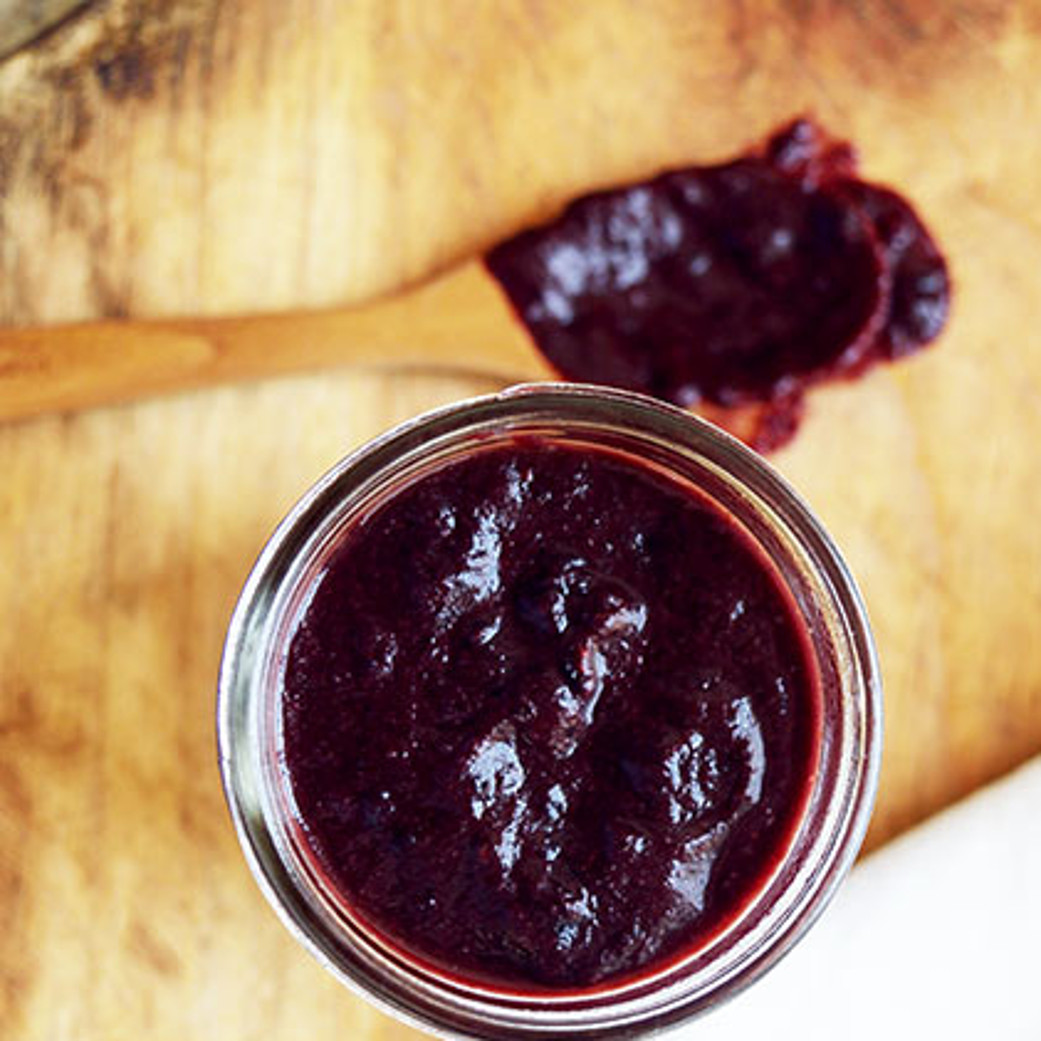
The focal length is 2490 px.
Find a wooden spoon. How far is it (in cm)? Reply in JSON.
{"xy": [90, 364], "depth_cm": 35.0}
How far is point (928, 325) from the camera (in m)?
0.360
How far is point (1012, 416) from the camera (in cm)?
36.1
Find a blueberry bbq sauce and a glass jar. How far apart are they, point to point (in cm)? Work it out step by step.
Blueberry bbq sauce: at (550, 715), depth ≈ 30.0 cm
Glass jar: at (678, 973), depth ≈ 31.5 cm
Gap across the image ≈ 3.7 cm
Depth gap = 31.5 - 30.0 = 1.5 cm
Straight-line distance = √(gap across the image² + depth gap²) = √(3.7² + 1.5²) = 4.0 cm
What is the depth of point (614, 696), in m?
0.304
